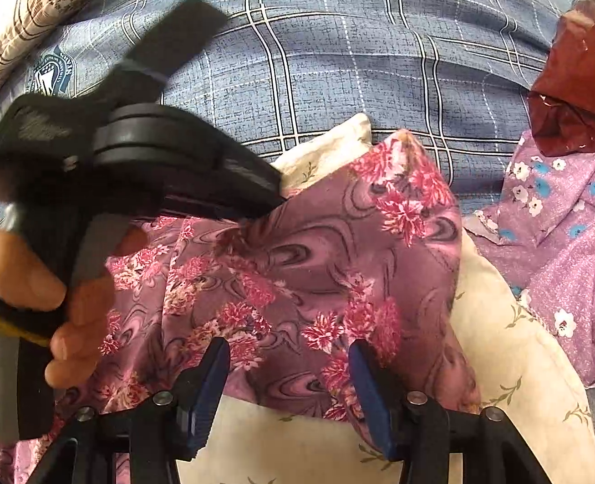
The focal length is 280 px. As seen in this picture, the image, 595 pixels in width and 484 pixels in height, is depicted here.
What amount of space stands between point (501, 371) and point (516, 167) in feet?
0.819

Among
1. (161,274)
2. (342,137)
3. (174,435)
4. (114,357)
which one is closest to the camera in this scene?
(174,435)

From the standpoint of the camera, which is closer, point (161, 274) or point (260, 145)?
point (161, 274)

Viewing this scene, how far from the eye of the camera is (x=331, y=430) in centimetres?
11.6

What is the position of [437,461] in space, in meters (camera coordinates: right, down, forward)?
(0.035, 0.051, 0.045)

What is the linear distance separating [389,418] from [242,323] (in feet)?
0.365

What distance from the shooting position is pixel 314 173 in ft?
0.903

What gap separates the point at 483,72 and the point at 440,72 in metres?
0.060

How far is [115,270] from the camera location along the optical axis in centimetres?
21.9

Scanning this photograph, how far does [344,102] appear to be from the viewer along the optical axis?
0.259 meters

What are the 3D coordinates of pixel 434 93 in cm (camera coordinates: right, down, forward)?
(14.4, -15.8, 23.7)

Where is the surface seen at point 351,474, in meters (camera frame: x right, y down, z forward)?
(0.027, 0.108, 0.096)

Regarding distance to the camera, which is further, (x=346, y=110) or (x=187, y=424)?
(x=346, y=110)

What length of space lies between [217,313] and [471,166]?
29.0cm

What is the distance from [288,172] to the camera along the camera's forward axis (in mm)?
278

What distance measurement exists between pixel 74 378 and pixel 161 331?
0.067 metres

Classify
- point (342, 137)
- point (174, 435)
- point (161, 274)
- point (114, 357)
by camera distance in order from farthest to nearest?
point (342, 137)
point (161, 274)
point (114, 357)
point (174, 435)

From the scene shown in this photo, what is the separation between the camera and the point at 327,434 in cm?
11.4

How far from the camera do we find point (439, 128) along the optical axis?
0.258 meters

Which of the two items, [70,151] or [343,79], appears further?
[343,79]

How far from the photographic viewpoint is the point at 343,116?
0.262 m

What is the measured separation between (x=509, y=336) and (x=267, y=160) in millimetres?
264

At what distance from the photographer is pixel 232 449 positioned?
0.112 meters
